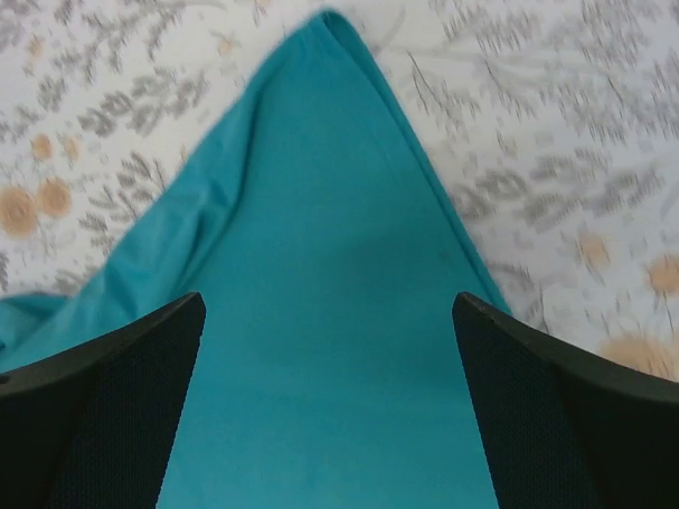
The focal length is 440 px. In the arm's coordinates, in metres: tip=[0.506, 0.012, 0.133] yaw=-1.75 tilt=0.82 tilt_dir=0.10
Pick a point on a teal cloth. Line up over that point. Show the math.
Teal cloth: pixel (312, 226)
Spot straight below the gripper: (386, 260)
Error right in the picture ≈ -0.045 m
Error up in the picture ≈ 0.020 m
Picture right, in the arm's axes = (cos(yaw), sin(yaw)) = (cos(-1.75), sin(-1.75)) = (-0.178, -0.984)
Picture up, in the arm's axes = (-sin(yaw), cos(yaw)) = (0.984, -0.178)
Move = error right × picture right + error up × picture up = -0.045 × (-0.178, -0.984) + 0.020 × (0.984, -0.178) = (0.028, 0.041) m
Target = tip + move = (0.506, 0.012) + (0.028, 0.041) = (0.534, 0.053) m
Length of the move = √(0.028² + 0.041²) = 0.050 m
Lined up before the move (within 0.02 m)? 0.050 ≥ 0.02, so no
